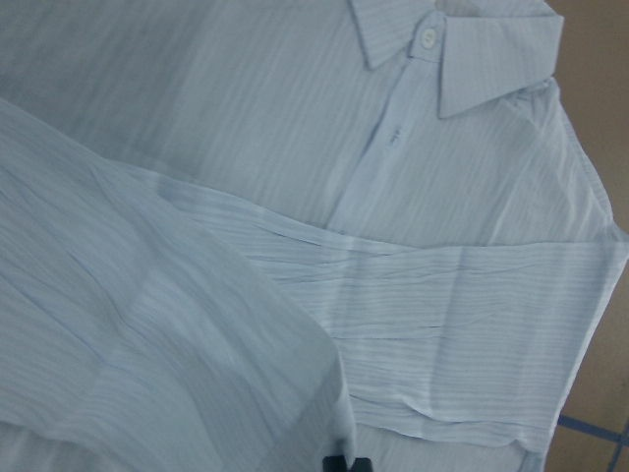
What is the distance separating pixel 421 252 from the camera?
31.9 centimetres

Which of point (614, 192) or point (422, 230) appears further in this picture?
point (614, 192)

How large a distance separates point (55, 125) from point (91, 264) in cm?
6.7

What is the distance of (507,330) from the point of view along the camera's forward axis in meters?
0.368

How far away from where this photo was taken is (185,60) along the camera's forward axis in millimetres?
236

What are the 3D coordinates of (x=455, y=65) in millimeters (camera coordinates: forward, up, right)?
(311, 118, 96)

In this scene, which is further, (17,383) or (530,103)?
(530,103)

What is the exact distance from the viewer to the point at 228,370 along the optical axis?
0.213 meters

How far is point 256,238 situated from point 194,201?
0.041 meters

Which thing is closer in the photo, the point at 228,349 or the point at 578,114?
the point at 228,349

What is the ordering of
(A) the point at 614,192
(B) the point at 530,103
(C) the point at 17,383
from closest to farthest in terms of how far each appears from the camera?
(C) the point at 17,383 < (B) the point at 530,103 < (A) the point at 614,192

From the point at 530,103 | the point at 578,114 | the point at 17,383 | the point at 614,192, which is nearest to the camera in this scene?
the point at 17,383

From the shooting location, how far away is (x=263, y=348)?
210 mm

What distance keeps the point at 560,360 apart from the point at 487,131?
0.687 ft

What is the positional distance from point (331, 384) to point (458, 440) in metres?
0.211

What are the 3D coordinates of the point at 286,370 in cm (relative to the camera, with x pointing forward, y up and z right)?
(20.6, -5.9, -1.3)

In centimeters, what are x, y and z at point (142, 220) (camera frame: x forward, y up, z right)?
(21.6, 0.8, -8.1)

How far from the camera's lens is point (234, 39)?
0.246m

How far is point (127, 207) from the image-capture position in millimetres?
215

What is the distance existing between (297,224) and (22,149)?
0.470ft

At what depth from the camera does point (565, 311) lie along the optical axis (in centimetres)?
39.2

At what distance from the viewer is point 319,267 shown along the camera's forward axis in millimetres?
284

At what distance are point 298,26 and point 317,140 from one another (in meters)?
0.065
